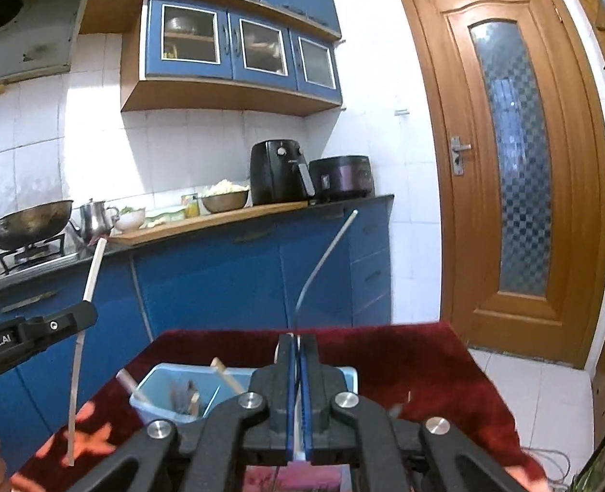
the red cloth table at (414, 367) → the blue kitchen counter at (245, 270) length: 61.2 cm
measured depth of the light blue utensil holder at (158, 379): 24.2 cm
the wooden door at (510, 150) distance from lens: 101.3 cm
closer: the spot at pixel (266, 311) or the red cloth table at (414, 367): the red cloth table at (414, 367)
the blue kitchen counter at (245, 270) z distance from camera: 87.2 cm
